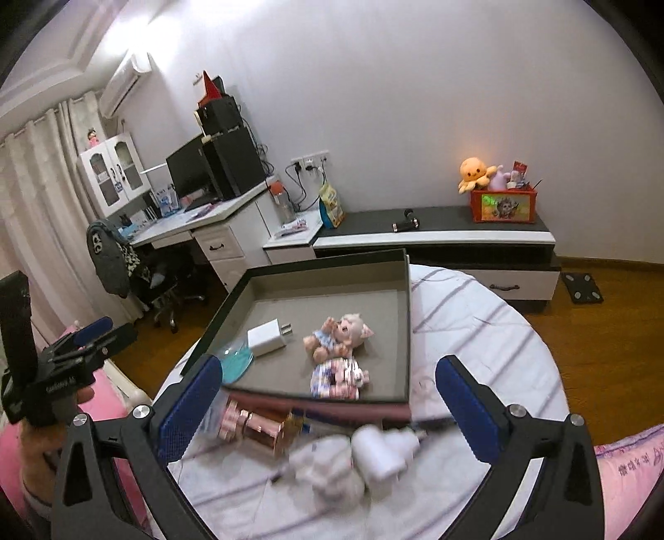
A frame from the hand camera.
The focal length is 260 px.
depth at the point at (318,128) ... 1.20m
the point at (362,105) camera range ... 1.04m
the point at (359,337) distance from viewpoint ... 0.29m
the point at (141,201) depth estimate ... 1.97m
the point at (332,130) vs the point at (167,254) farther ... The point at (167,254)
